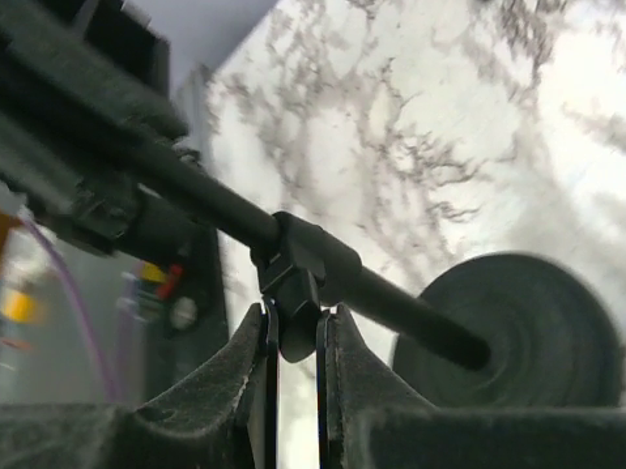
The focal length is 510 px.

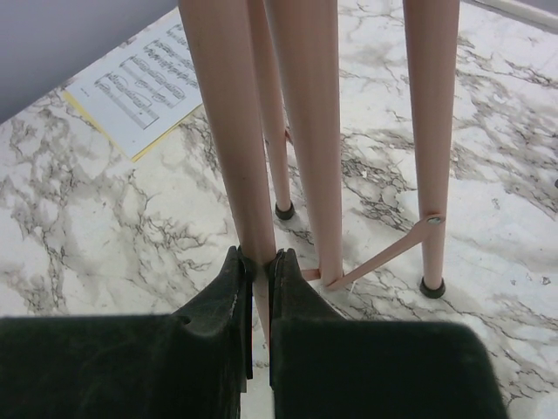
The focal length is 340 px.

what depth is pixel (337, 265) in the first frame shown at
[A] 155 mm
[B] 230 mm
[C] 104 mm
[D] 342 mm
A
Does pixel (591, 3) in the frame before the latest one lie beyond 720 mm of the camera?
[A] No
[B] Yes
A
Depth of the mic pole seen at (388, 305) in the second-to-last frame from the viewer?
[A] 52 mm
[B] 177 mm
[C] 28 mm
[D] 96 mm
B
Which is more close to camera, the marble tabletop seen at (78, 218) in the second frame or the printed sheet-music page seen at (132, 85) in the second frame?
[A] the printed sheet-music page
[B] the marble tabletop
B
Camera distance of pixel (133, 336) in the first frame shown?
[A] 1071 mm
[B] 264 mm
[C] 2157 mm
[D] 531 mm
D
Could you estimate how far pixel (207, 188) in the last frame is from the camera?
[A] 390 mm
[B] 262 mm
A
